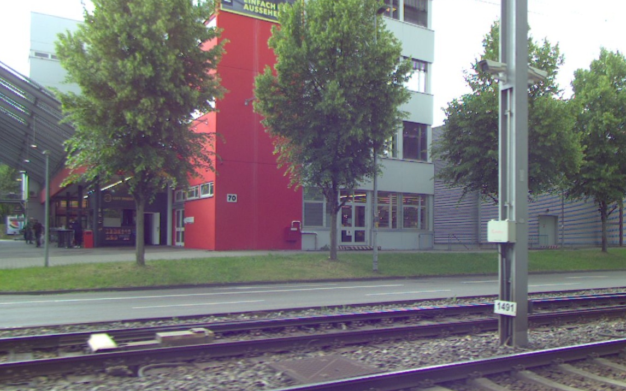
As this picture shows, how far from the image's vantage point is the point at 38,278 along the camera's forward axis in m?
17.1

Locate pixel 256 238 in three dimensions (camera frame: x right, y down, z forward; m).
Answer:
(-3.14, 2.29, 29.63)

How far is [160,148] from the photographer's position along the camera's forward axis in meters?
18.9

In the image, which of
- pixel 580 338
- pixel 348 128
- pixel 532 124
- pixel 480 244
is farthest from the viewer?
pixel 480 244

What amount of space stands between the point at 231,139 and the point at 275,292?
670 inches

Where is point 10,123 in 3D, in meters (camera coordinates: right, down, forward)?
(-23.23, -5.28, 41.70)

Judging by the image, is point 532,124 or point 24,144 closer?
point 532,124

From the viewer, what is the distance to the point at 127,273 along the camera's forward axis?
18241mm

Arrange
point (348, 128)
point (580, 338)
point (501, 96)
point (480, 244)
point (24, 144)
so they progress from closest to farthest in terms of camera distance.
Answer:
point (580, 338) → point (501, 96) → point (348, 128) → point (480, 244) → point (24, 144)

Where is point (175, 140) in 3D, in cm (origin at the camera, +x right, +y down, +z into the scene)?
(-486, -185, 1907)

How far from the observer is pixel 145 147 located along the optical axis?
1830cm

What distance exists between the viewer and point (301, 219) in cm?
3135

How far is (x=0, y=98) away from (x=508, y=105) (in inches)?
1384

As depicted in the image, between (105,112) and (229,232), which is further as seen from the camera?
(229,232)

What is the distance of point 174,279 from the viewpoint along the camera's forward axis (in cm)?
1833

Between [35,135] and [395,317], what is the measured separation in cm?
3663

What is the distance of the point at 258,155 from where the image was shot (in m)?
30.0

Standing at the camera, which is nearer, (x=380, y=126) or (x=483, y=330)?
(x=483, y=330)

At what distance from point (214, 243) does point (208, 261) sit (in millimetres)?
7220

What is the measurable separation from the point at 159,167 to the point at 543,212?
33.8m

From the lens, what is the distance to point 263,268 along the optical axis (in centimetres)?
2109

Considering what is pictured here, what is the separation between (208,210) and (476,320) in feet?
73.0

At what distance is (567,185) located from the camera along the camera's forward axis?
116 feet
